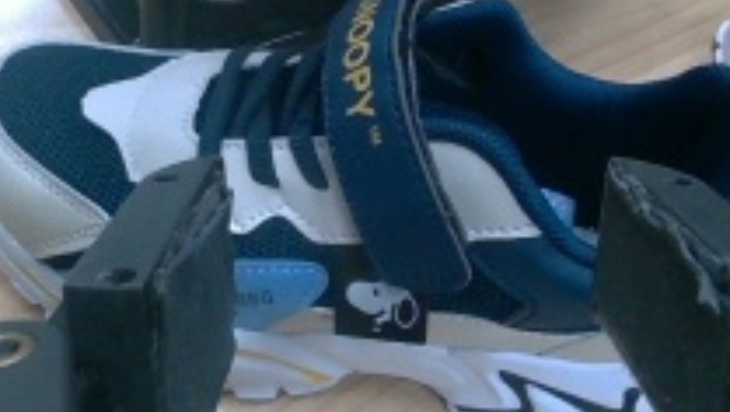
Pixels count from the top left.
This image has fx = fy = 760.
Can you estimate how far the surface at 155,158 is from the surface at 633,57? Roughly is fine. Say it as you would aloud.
Twenty-four centimetres
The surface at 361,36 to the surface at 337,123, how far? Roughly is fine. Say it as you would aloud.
Two centimetres
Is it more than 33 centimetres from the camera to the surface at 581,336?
No
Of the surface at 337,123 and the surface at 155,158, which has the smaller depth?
The surface at 337,123
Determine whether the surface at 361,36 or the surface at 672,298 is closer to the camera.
The surface at 672,298
